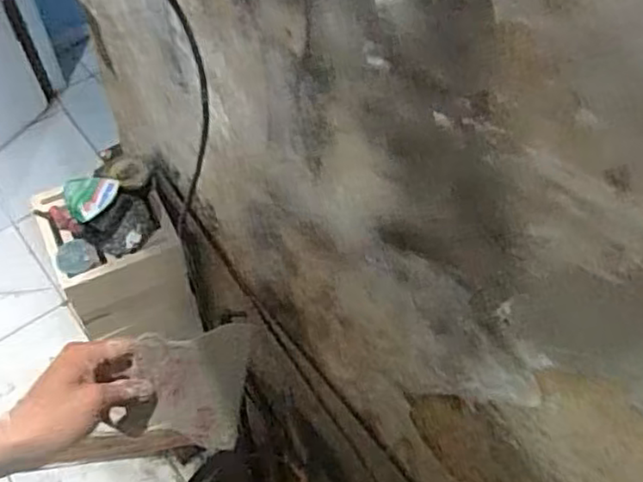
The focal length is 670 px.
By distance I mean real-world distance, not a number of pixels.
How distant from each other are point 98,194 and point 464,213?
730 mm

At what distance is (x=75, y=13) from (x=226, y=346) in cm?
162.0

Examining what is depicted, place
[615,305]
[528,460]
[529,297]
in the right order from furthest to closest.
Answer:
1. [528,460]
2. [529,297]
3. [615,305]

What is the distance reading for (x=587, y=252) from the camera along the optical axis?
42.7 cm

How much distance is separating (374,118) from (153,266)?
2.192 feet

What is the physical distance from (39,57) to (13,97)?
0.146 m

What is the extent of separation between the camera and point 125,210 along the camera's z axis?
111.1cm

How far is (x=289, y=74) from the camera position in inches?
23.98

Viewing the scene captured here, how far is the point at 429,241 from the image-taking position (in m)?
0.576

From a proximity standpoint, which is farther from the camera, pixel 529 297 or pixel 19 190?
pixel 19 190

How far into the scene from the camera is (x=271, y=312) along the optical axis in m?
1.064

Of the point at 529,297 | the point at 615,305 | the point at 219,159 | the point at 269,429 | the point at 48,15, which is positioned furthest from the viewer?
the point at 48,15

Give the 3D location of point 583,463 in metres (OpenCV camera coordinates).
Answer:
(0.226, 0.192, 0.585)

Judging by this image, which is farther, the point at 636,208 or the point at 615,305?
the point at 615,305

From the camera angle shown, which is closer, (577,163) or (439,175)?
(577,163)

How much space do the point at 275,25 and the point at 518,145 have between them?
0.858 ft

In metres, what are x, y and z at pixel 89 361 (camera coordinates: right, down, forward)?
(-0.200, 0.104, 0.568)

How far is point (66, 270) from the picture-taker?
105.4 centimetres

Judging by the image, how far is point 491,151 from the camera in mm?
448

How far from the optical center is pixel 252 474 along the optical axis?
51.97 inches

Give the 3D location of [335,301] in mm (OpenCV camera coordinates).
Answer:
(17, 77, 845)

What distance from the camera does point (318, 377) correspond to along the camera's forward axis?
1.055 m

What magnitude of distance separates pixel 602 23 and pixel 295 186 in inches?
17.29
